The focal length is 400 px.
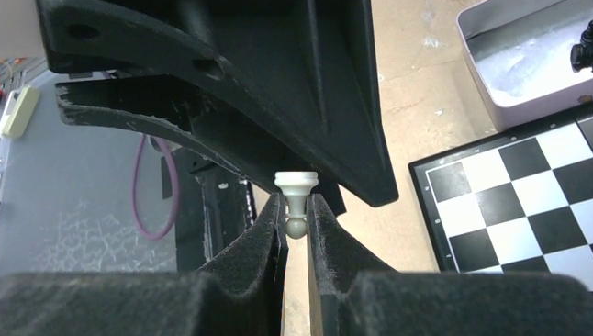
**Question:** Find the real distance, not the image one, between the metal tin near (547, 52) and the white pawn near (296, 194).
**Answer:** Approx. 35.1 centimeters.

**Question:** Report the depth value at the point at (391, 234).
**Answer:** Approx. 38.1 centimeters.

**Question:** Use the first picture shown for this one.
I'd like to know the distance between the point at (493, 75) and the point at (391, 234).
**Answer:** Approx. 18.4 centimeters.

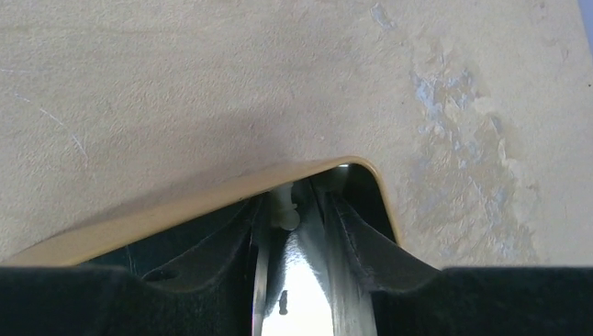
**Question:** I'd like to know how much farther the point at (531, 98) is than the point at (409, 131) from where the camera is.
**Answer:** Approx. 4.1 centimeters.

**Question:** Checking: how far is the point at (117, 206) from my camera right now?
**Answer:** Approx. 13.6 centimeters.

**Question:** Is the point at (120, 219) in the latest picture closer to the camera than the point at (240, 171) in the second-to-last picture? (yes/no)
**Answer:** Yes.

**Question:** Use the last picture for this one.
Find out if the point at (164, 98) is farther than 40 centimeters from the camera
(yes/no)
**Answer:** No.

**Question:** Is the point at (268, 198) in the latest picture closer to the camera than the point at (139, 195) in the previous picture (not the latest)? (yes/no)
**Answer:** Yes.

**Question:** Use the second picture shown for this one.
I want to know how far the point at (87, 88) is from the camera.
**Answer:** Approx. 13.3 centimeters.

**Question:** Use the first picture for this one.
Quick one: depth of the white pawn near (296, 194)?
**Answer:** Approx. 13.8 centimeters.

